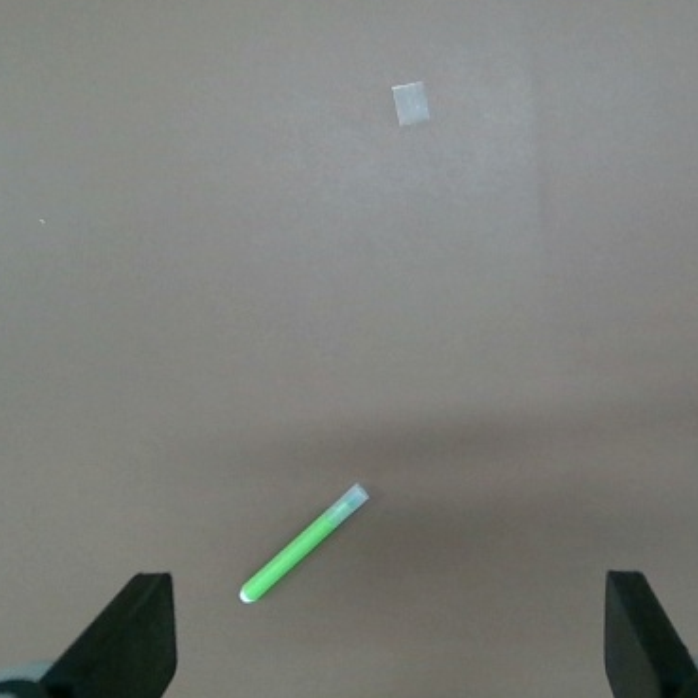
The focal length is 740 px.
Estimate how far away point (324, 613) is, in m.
0.602
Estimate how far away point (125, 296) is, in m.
0.577
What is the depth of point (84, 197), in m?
0.569
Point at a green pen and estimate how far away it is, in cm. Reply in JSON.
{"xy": [303, 547], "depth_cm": 58.8}
